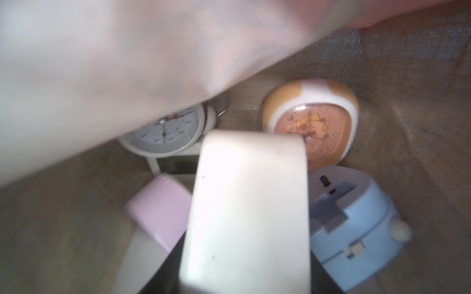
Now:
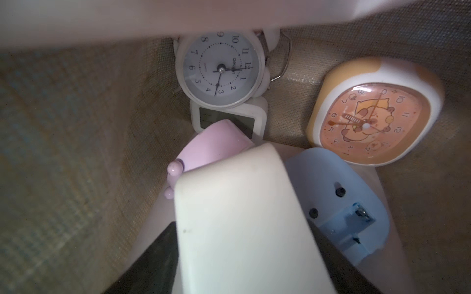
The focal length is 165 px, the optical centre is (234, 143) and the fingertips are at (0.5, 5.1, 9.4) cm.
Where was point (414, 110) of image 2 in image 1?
[340, 116]
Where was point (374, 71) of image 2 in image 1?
[298, 94]
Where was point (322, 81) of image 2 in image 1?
[263, 107]
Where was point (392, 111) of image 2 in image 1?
[324, 121]
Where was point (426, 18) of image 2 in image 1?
[325, 43]
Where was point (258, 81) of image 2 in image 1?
[201, 121]
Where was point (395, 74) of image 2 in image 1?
[315, 94]
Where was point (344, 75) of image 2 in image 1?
[278, 101]
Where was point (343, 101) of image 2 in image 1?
[284, 122]
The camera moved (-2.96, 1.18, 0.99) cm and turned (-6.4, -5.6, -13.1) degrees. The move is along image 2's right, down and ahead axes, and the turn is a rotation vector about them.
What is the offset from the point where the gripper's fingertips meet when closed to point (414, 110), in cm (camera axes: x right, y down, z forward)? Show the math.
In image 1: (340, 116)
Lens distortion: small
With the camera's turn undone = (340, 116) rotated by (6.4, 5.6, 13.1) degrees = (372, 123)
Shift in x = 372 - 414 = -42 px
Pixels from centre = 372 - 234 = 138 px
Depth = (focal length · move right - pixels from centre · move ahead) / shift = (165 · (-2.96) - 138 · 0.99) / (-42) = (-488.4 - 136.62) / (-42) = -625.02 / (-42) = 14.9 cm
Right of the camera ≈ 16.3 cm
Down from the camera ≈ -2.8 cm
Offset = (right, down, depth) - fingertips = (16.3, -2.8, 14.9) - (0.5, 5.1, 9.4) = (15.8, -7.9, 5.5) cm
Between the fingers? no
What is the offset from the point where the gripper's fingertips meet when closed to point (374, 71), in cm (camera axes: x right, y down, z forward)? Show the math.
In image 1: (298, 94)
Lens distortion: small
With the camera's turn undone = (298, 94) rotated by (6.4, 5.6, 13.1) degrees = (333, 90)
Shift in x = 333 - 374 = -41 px
Pixels from centre = 333 - 234 = 99 px
Depth = (focal length · move right - pixels from centre · move ahead) / shift = (165 · (-2.96) - 99 · 0.99) / (-41) = (-488.4 - 98.01) / (-41) = -586.41 / (-41) = 14.3 cm
Right of the camera ≈ 12.1 cm
Down from the camera ≈ -5.9 cm
Offset = (right, down, depth) - fingertips = (12.1, -5.9, 14.3) - (0.5, 5.1, 9.4) = (11.6, -11.0, 4.9) cm
Between the fingers? no
